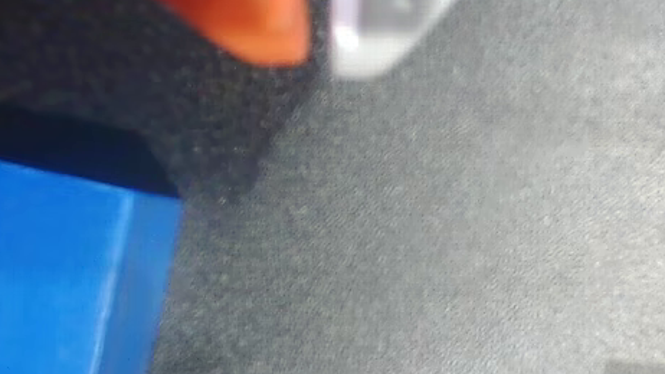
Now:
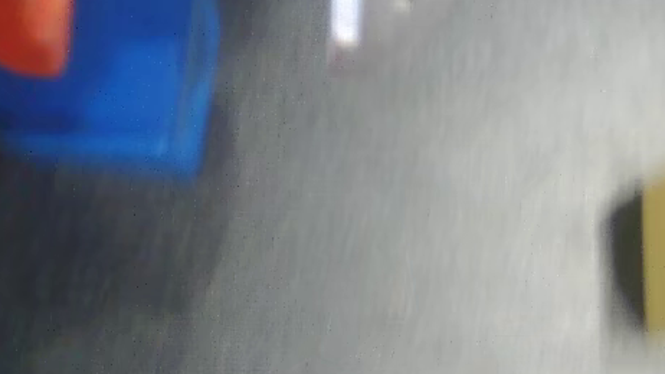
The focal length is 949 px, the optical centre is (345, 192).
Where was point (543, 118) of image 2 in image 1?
[484, 325]
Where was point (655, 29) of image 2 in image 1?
[599, 247]
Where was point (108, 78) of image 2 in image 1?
[91, 309]
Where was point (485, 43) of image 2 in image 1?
[440, 252]
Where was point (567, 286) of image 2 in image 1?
out of view
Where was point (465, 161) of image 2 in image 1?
[409, 361]
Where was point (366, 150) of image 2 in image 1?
[320, 345]
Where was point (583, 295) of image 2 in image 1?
out of view
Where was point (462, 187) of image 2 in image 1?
out of view
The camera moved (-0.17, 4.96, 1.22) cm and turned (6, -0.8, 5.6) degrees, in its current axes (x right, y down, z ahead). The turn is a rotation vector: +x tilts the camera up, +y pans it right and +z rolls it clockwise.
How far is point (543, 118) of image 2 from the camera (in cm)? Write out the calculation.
Match in image 1: (484, 325)
Lens distortion: small
Corrected for the turn = (484, 325) rotated by (-6, 0.8, -5.6) degrees = (518, 413)
Disparity in y = 413 − 118 = 295 px
Pixels from centre = 413 − 192 = 221 px
Depth = (focal length × move down − pixels from centre × move ahead) / disparity = (949 × 4.96 − 221 × 1.22) / 295 = (4707.04 − 269.62) / 295 = 4437.42 / 295 = 15.0 cm
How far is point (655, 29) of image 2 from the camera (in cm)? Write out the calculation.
Match in image 1: (599, 247)
Lens distortion: too large to triangulate
Estimated depth ≈ 15.3 cm
